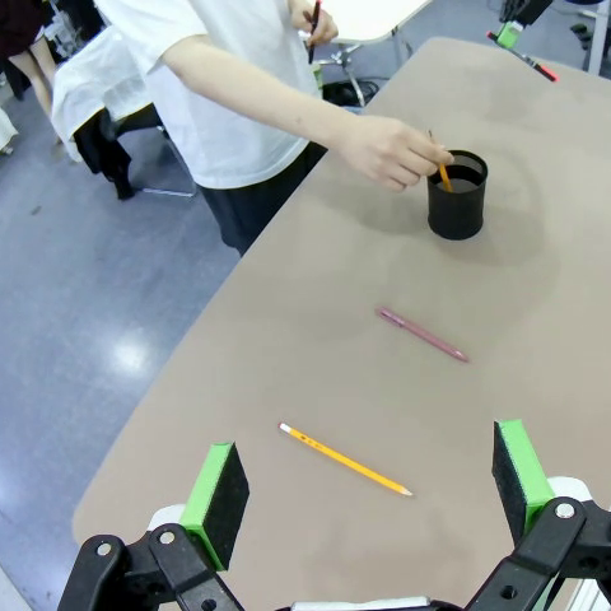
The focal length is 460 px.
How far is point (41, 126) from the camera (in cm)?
305.0
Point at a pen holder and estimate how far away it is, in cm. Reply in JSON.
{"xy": [456, 213], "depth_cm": 60.6}
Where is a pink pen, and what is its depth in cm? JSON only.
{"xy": [391, 317], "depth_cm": 60.4}
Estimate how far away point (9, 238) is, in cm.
236.1
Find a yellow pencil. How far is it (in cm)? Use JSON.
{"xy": [295, 433], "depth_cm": 54.3}
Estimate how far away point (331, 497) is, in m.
0.51
